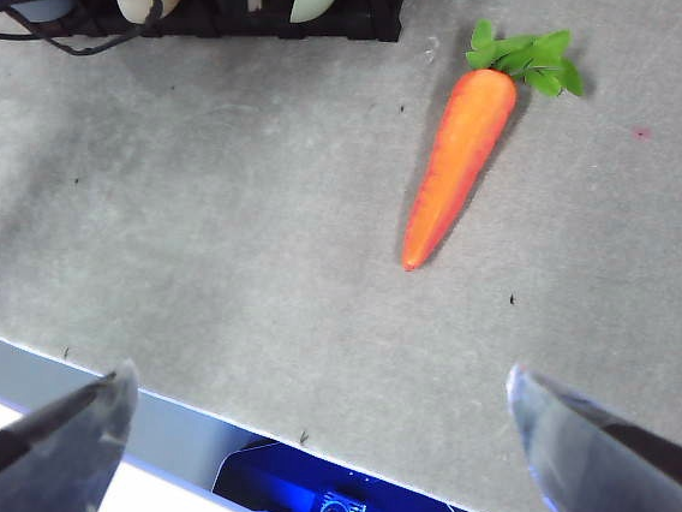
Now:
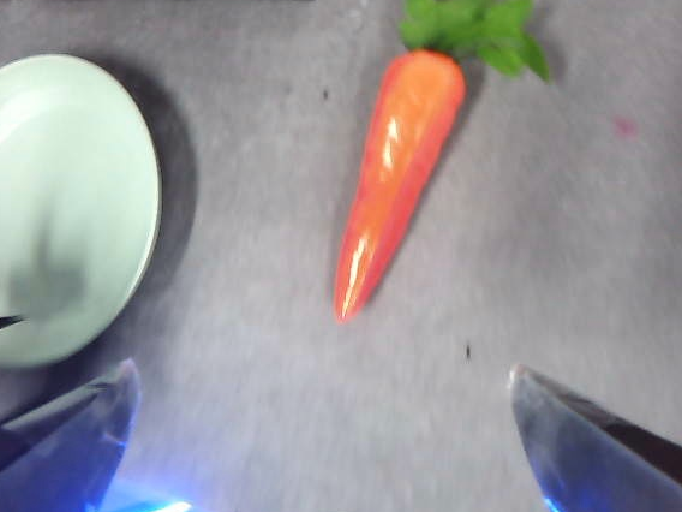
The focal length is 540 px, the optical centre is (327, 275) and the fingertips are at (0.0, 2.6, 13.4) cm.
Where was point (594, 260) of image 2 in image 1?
[616, 227]
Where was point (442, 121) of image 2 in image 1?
[498, 120]
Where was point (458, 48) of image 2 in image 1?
[511, 71]
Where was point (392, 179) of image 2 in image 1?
[456, 160]
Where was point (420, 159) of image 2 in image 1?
[480, 148]
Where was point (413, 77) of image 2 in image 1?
[477, 86]
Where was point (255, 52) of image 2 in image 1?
[347, 78]
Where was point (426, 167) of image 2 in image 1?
[484, 154]
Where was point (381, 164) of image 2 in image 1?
[448, 149]
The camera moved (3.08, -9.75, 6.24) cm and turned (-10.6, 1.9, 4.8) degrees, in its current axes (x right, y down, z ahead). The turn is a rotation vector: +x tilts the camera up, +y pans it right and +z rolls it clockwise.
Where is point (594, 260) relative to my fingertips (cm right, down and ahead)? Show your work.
Same point in image 1: (616, 227)
Lens distortion: small
Without the rotation = (616, 227) rotated by (10.6, -1.9, -4.8) degrees = (595, 101)
Disparity in y = 101 − 260 = -159 px
Pixels from centre = 101 − 275 = -174 px
Depth = (focal length × move down − pixels from centre × move ahead) / disparity = (540 × (-9.75) − (-174) × 6.24) / (-159) = (-5265 − (-1085.76)) / (-159) = -4179.24 / (-159) = 26.3 cm
Right of the camera = (x − centre x) × depth / focal length = (594 − 327) × 26.3 / 540 = 13.0 cm
Down from the camera = (y − centre y) × depth / focal length = (260 − 275) × 26.3 / 540 = -0.7 cm
Offset = (right, down, depth) − fingertips = (13.0, -0.7, 26.3) − (0.0, 2.6, 13.4) = (13.0, -3.3, 12.9) cm
Is that point where the fingertips would close? no
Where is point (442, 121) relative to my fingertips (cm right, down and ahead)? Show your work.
Same point in image 1: (498, 120)
Lens distortion: small
Without the rotation = (498, 120) rotated by (10.6, -1.9, -4.8) degrees = (472, -8)
Disparity in y = -8 − 121 = -129 px
Pixels from centre = -8 − 275 = -283 px
Depth = (focal length × move down − pixels from centre × move ahead) / disparity = (540 × (-9.75) − (-283) × 6.24) / (-129) = (-5265 − (-1765.92)) / (-129) = -3499.08 / (-129) = 27.1 cm
Right of the camera = (x − centre x) × depth / focal length = (442 − 327) × 27.1 / 540 = 5.8 cm
Down from the camera = (y − centre y) × depth / focal length = (121 − 275) × 27.1 / 540 = -7.7 cm
Offset = (right, down, depth) − fingertips = (5.8, -7.7, 27.1) − (0.0, 2.6, 13.4) = (5.8, -10.3, 13.7) cm
Is that point where the fingertips would close? no
